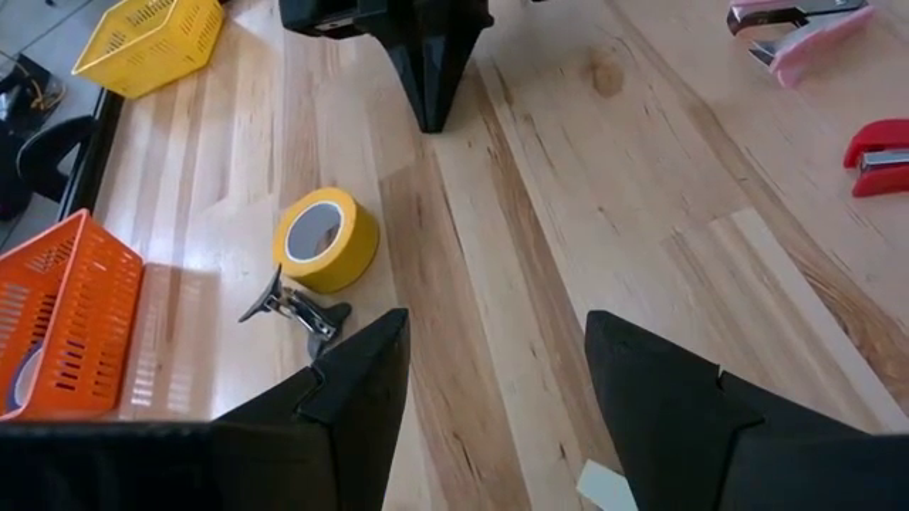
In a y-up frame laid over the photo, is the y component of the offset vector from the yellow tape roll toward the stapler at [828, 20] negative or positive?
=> Positive
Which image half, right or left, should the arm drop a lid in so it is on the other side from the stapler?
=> Left
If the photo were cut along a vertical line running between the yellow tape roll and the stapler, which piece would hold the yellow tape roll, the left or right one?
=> Left
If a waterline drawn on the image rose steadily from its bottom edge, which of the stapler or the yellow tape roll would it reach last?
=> The stapler
